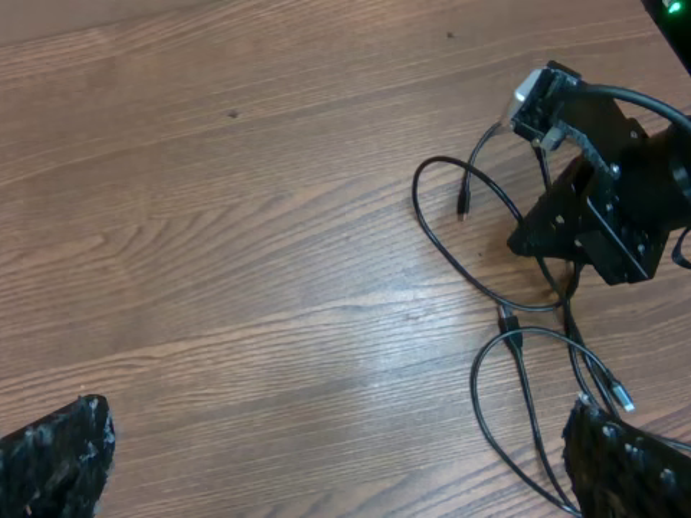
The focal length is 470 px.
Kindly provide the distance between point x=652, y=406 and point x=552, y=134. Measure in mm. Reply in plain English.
Straight-line distance, point x=652, y=406 to point x=552, y=134: 294 mm.
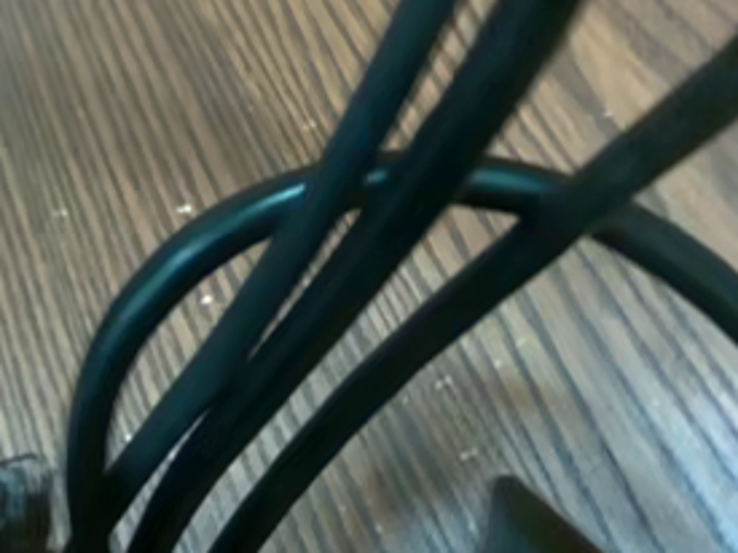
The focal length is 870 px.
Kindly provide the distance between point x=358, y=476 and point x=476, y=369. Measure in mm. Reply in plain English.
Straight-line distance, point x=358, y=476 to point x=476, y=369: 28 mm.
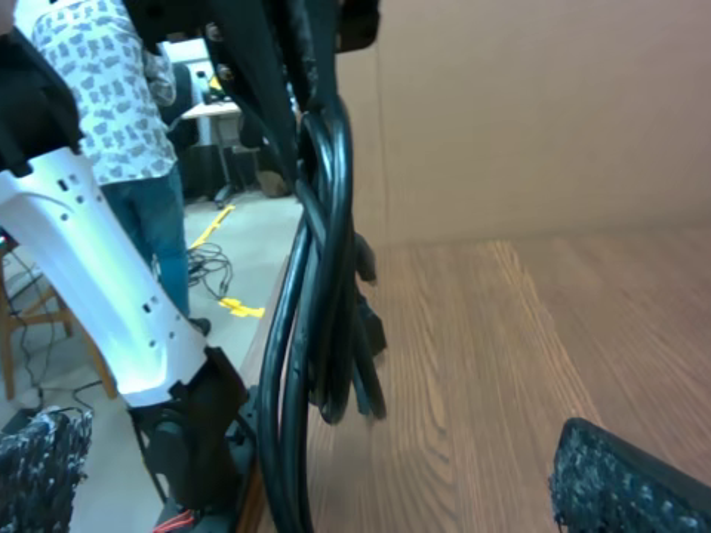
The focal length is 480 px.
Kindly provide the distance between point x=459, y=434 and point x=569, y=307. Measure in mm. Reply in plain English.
Straight-line distance, point x=459, y=434 to point x=569, y=307: 298 mm.
